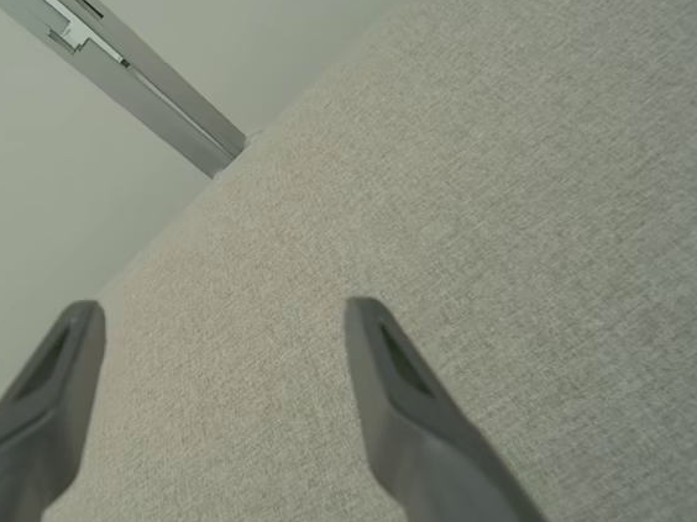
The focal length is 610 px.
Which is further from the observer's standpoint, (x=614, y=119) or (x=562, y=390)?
(x=614, y=119)

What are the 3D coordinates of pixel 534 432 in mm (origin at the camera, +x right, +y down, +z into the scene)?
(49, 47, 182)

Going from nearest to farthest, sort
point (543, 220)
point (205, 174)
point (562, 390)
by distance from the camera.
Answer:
point (562, 390)
point (543, 220)
point (205, 174)

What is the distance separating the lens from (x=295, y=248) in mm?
291

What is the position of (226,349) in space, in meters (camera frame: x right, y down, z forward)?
(-0.056, 0.042, 0.280)

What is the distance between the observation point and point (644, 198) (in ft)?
0.670

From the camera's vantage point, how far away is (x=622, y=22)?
253 millimetres

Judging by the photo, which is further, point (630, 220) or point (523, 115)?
point (523, 115)

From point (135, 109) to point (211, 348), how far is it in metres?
0.441

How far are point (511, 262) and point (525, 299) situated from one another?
16 millimetres

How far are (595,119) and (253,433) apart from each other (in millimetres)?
167

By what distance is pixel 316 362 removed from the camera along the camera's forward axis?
241mm

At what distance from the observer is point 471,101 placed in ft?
0.910

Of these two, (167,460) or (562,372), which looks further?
(167,460)

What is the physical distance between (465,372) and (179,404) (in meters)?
0.140

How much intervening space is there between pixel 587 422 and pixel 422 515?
0.111 meters

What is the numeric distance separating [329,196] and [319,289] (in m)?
0.057

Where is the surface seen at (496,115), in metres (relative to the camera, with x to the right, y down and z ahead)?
(0.056, -0.058, 0.262)

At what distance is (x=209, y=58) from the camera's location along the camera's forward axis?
640 millimetres

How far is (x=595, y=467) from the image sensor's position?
0.560ft

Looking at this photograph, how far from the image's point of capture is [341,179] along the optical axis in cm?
30.3

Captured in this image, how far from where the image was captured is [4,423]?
72 millimetres

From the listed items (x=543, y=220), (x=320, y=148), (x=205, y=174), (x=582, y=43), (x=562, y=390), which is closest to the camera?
(x=562, y=390)
